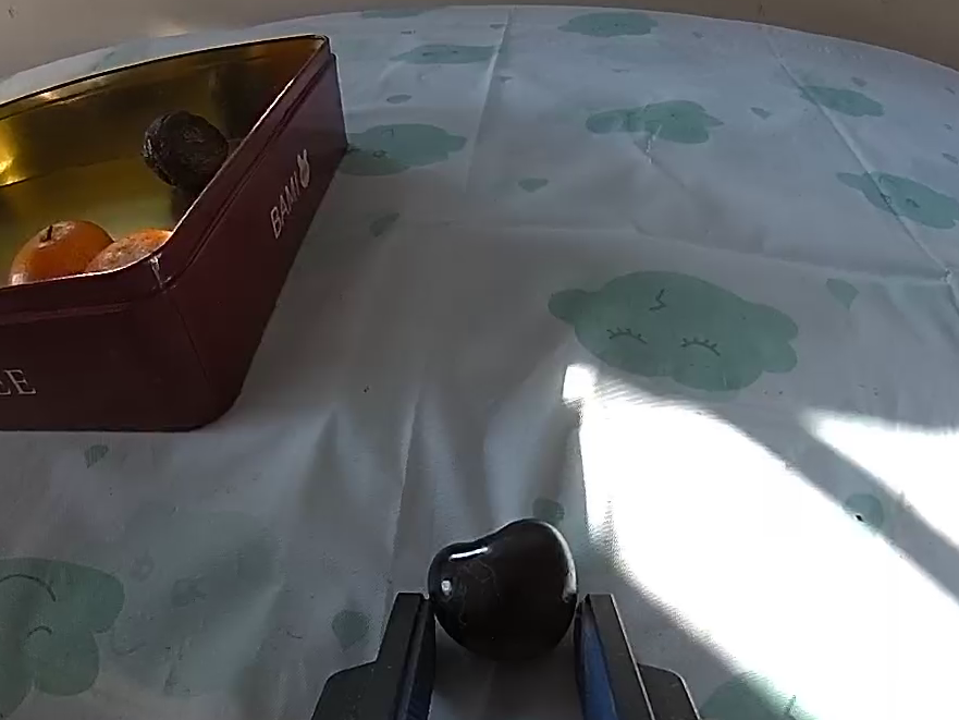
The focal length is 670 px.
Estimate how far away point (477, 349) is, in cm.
17.9
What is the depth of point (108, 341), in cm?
14.1
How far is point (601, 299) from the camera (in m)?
0.19
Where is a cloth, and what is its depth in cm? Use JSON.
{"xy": [913, 449], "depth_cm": 15.7}
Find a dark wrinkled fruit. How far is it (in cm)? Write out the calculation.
Position in the image: (502, 592)
Edge pixels: (486, 536), (530, 658)
Apparent size = sqrt((530 - 486)^2 + (658 - 536)^2) = 130 px
Real size: about 2.4 cm
Distance from the camera = focal length * real size / apparent size = 670 * 2.4 / 130 = 12.4 cm
